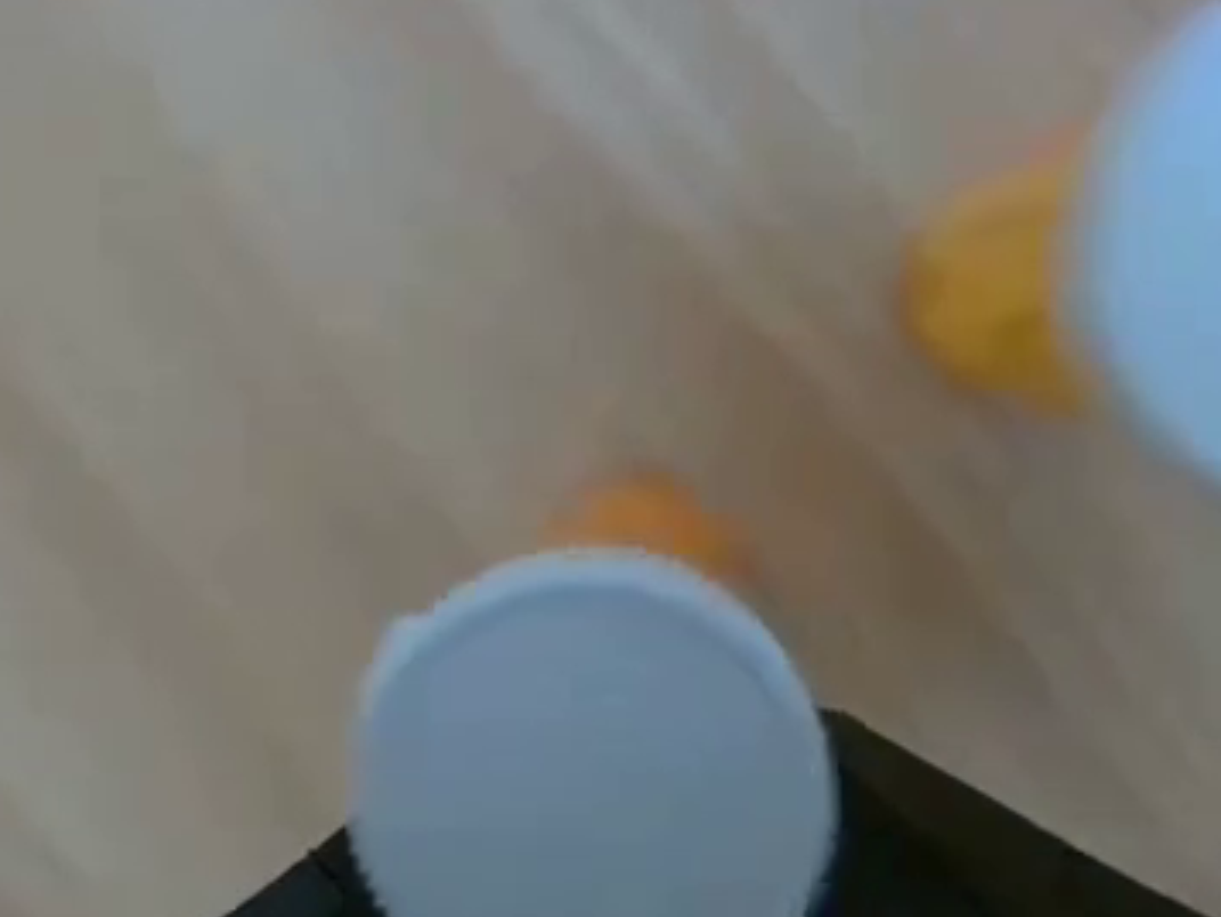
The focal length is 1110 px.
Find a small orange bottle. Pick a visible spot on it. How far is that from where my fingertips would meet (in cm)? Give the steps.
Where the fingertips would meet: pixel (658, 760), depth ≈ 10.9 cm
Small orange bottle: pixel (600, 785), depth ≈ 5.8 cm
Ahead = object depth − fingertip depth = 5.8 − 10.9 = -5.1 cm
Right of the fingertips ≈ -0.8 cm
Down from the fingertips ≈ -0.7 cm
Total distance = √(ahead² + right² + down²) = √((-5.1)² + (-0.8)² + (-0.7)²) = 5.2 cm
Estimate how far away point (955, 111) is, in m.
0.104
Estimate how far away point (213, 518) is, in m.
0.121
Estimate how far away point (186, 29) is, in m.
0.111
